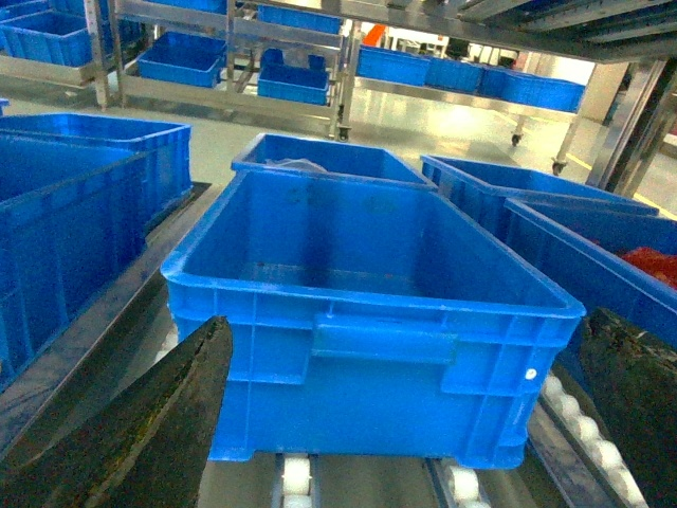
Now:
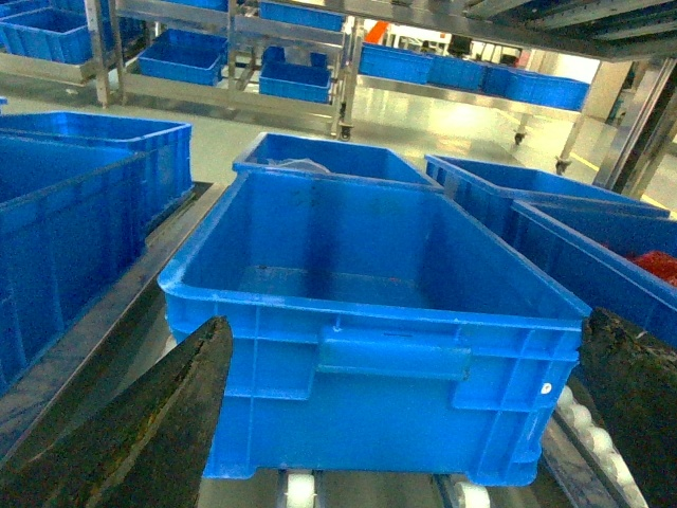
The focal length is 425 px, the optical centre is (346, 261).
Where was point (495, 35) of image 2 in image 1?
[489, 38]
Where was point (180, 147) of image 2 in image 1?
[179, 148]
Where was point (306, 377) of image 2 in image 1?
[301, 362]
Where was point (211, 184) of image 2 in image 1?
[209, 185]
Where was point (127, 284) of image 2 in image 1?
[128, 279]
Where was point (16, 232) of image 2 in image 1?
[23, 227]
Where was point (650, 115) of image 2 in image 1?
[640, 116]
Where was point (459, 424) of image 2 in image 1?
[448, 409]
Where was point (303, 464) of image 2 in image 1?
[299, 447]
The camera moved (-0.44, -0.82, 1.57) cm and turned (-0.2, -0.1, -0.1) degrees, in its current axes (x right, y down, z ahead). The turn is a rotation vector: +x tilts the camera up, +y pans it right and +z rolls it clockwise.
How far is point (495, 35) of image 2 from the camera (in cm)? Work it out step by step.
Match in image 1: (489, 38)
Lens distortion: small
Corrected for the turn = (489, 38) rotated by (0.2, 0.1, 0.1) degrees = (490, 36)
Parallax in x = 490 - 495 = -5 px, too small to triangulate
Estimated depth: about 103.1 cm
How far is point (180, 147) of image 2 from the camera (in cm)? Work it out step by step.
Match in image 1: (179, 148)
Lens distortion: small
Corrected for the turn = (179, 148) rotated by (0.2, 0.1, 0.1) degrees = (180, 146)
Parallax in y = 146 - 147 = -1 px, too small to triangulate
Estimated depth: about 94.2 cm
